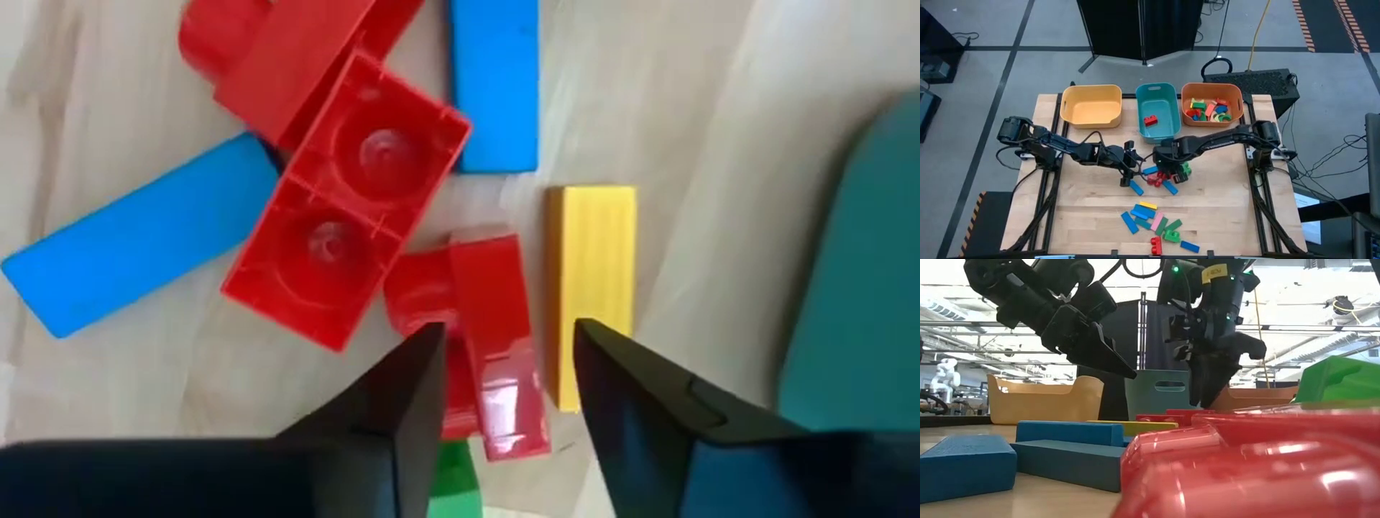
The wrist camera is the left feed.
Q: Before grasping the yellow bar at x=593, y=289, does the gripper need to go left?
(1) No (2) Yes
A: (1)
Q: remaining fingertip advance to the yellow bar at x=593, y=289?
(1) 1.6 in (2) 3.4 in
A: (1)
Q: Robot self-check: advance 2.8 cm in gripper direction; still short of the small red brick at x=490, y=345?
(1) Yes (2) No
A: (2)
